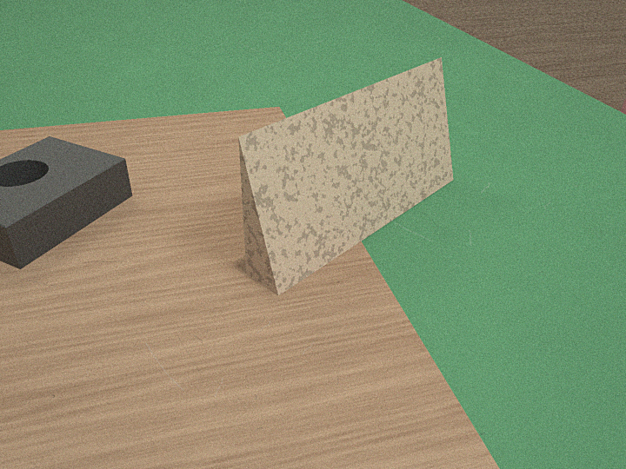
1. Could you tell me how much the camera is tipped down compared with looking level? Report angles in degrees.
35
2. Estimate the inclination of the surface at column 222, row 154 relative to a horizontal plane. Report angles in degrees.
0
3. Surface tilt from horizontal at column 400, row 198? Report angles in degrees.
73
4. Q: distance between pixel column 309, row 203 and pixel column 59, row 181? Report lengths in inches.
4.6
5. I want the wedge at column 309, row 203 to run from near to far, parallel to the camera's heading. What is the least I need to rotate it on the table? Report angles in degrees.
42
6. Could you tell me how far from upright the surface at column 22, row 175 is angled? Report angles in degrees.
0
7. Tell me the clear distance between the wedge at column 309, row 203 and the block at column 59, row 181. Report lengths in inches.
3.4
